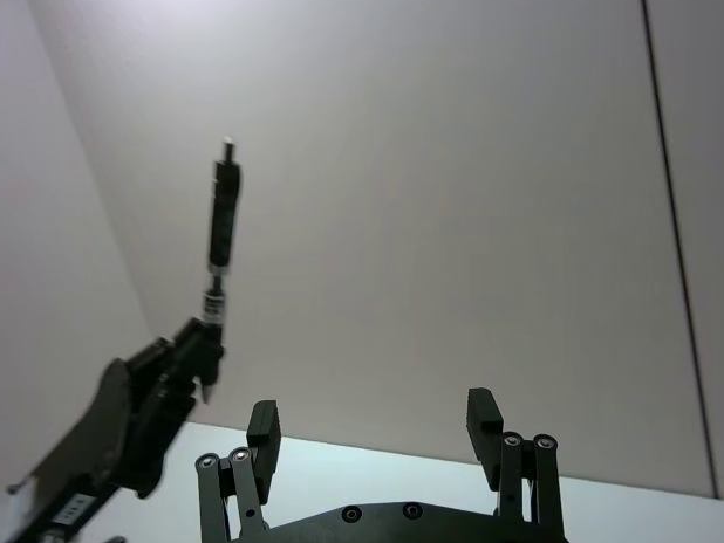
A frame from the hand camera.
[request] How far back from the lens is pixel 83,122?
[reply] ~88.9 cm
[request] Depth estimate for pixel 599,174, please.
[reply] ~43.8 cm
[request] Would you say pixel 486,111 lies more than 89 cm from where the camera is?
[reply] No
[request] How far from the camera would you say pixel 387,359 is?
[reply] ~66.3 cm
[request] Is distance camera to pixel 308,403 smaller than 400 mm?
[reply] No
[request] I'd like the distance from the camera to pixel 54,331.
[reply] ~82.5 cm
